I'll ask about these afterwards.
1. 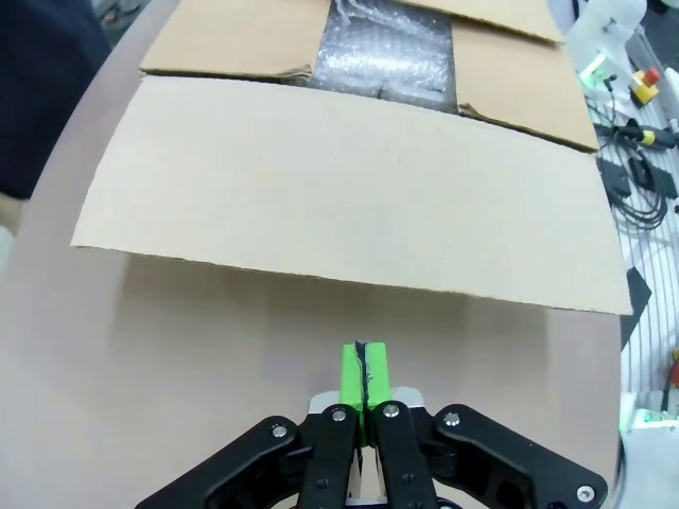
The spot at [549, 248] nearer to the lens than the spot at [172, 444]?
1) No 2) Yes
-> 2
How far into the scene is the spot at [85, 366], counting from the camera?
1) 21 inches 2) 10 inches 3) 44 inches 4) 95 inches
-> 2
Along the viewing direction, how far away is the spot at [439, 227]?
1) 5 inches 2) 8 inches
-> 2
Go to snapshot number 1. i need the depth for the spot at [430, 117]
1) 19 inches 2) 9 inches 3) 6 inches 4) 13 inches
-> 2
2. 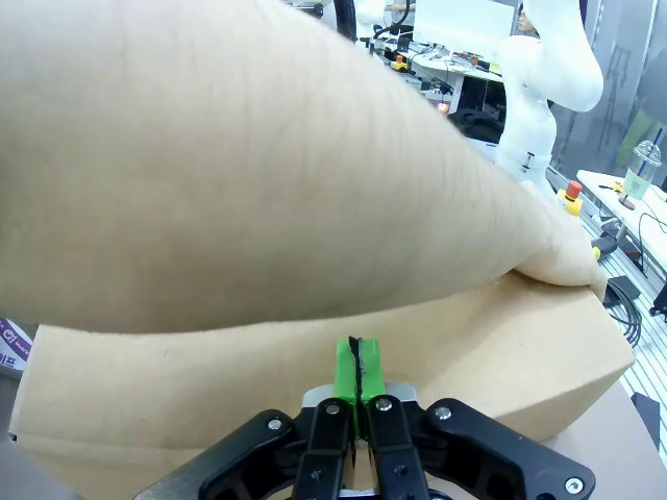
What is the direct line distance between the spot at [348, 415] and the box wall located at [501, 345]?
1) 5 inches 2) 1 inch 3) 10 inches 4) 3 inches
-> 1
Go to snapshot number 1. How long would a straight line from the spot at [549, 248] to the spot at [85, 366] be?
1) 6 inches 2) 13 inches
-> 2
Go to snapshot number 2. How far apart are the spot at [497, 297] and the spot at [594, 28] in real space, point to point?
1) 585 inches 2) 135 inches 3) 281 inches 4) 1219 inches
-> 2
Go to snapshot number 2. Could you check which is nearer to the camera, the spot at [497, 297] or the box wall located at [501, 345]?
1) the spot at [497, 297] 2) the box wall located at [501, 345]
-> 2
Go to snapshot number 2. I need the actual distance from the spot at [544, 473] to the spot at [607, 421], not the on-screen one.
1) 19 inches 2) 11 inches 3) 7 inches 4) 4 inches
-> 2
